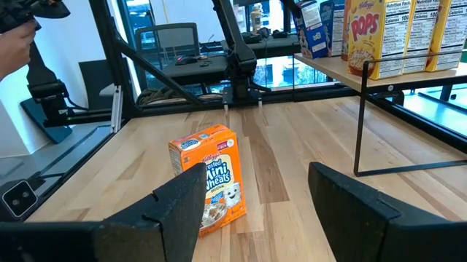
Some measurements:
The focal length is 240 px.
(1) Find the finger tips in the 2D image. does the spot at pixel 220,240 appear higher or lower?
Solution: lower
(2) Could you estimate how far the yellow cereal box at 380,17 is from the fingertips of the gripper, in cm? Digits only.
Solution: 31.7
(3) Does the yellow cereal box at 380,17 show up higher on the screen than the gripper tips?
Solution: yes
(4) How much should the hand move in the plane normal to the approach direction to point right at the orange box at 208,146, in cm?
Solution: 4.5 left; 5.5 down
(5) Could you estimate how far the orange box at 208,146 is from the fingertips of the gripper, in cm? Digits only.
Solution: 16.6
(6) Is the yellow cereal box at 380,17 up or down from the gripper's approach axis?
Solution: up
